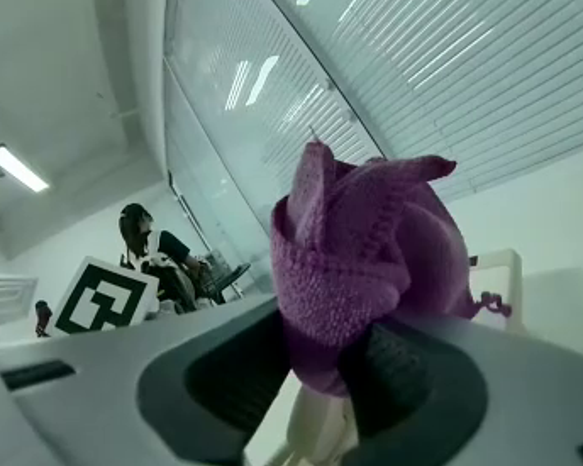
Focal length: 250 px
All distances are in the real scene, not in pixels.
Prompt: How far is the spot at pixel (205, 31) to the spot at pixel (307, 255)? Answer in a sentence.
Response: The distance from the spot at pixel (205, 31) to the spot at pixel (307, 255) is 135.3 cm.

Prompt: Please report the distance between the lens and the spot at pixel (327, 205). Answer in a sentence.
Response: The camera sees the spot at pixel (327, 205) at a depth of 7.9 cm.

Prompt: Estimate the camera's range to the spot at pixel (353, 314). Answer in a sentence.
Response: The distance from the camera to the spot at pixel (353, 314) is 7.9 cm.

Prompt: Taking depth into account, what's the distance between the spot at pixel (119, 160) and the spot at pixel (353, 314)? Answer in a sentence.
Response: The Euclidean distance from the spot at pixel (119, 160) to the spot at pixel (353, 314) measures 526.4 cm.

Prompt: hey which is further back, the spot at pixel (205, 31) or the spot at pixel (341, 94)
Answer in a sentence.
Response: From the camera's viewpoint, the farther of the spot at pixel (205, 31) and the spot at pixel (341, 94) is the spot at pixel (205, 31).

